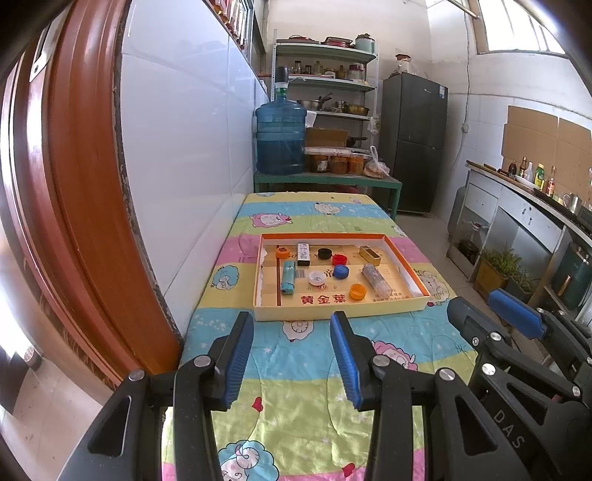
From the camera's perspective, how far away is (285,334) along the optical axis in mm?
318

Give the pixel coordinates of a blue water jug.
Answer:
(280, 139)

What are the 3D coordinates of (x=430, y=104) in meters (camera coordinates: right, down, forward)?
(1.305, -1.456, 1.487)

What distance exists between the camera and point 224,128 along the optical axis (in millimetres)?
507

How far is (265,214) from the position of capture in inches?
27.08

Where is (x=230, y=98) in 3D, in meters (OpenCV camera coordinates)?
(-0.181, -0.458, 0.517)

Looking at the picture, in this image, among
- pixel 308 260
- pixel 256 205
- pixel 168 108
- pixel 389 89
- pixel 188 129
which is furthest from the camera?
pixel 389 89

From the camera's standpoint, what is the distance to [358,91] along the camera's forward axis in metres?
1.861

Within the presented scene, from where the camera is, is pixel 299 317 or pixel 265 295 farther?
pixel 265 295

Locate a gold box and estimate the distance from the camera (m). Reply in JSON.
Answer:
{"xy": [370, 254], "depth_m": 0.463}

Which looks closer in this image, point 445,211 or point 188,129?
point 188,129

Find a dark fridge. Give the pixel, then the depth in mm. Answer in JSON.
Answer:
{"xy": [413, 141], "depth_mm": 1731}

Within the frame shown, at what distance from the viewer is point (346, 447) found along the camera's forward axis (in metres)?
0.179

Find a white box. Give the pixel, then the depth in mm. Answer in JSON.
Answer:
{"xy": [303, 254], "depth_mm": 472}

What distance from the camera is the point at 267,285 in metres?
0.408

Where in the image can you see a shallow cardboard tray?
(330, 309)

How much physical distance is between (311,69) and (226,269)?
7.794 feet

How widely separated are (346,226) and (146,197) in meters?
0.524

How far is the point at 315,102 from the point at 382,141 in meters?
0.782

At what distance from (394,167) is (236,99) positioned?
1.765 m

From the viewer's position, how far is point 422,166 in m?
1.873

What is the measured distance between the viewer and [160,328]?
0.251 meters

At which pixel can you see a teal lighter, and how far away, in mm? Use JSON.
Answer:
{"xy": [287, 282], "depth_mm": 395}
